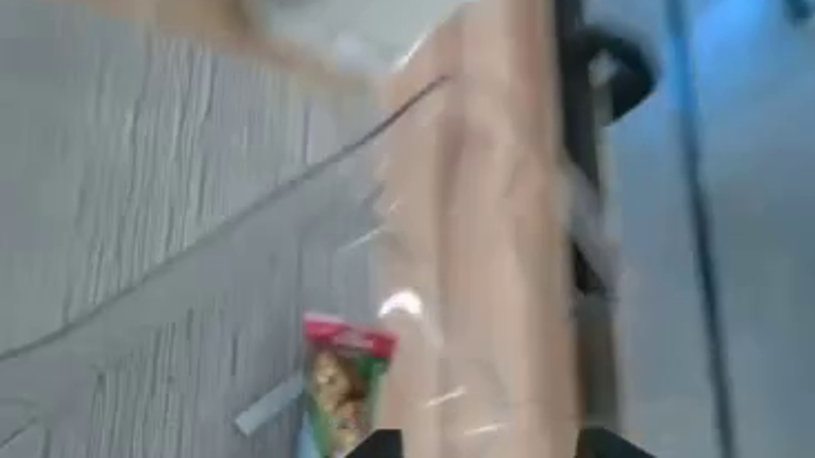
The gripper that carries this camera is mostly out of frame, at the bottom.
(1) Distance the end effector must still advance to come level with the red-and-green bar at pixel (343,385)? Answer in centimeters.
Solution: 19.7 cm
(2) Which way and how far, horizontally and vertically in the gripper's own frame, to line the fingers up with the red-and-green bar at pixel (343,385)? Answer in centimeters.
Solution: left: 4.5 cm, then down: 7.9 cm
